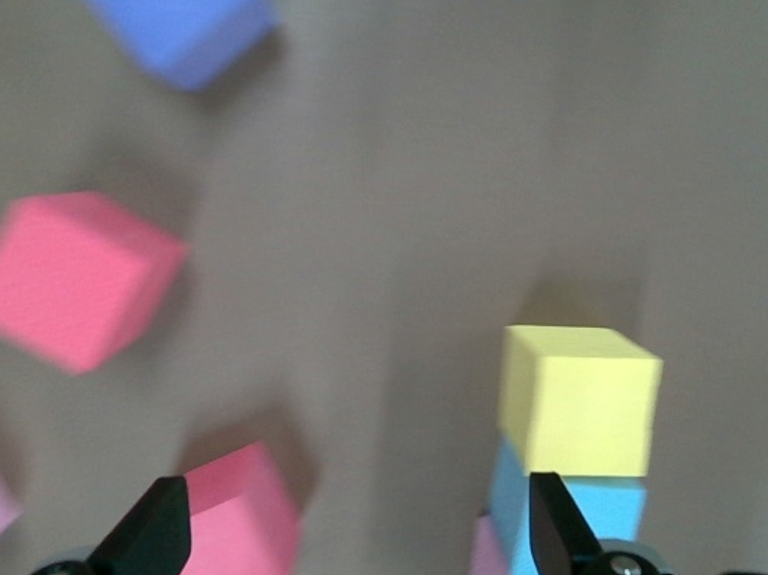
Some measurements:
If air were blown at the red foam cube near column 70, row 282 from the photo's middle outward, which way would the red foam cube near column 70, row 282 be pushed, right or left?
left
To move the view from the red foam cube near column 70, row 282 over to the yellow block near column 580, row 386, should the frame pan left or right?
right
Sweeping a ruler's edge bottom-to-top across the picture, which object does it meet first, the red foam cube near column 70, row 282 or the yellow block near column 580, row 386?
the yellow block
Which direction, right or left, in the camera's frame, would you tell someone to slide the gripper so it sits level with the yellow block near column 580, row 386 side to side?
right
